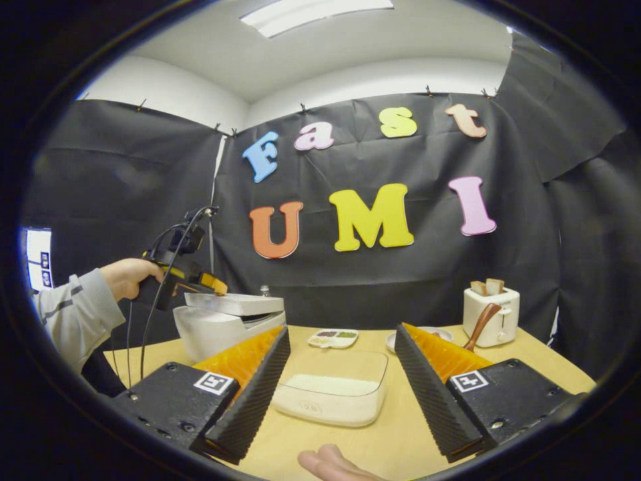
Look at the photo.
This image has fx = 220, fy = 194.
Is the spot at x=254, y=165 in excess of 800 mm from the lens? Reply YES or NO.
YES.
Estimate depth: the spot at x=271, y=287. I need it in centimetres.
97.0 cm or so.
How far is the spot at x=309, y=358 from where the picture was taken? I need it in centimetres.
Approximately 51.7 cm.
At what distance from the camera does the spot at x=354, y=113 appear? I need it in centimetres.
Its depth is about 97.7 cm.
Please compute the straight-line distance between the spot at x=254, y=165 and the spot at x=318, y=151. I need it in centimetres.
I get 38.9 cm.
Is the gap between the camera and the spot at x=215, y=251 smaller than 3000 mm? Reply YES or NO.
YES.
